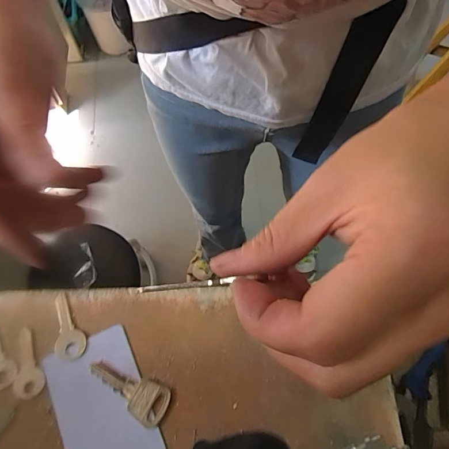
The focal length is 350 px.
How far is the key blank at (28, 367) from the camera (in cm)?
22.2
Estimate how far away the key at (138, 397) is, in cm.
21.4
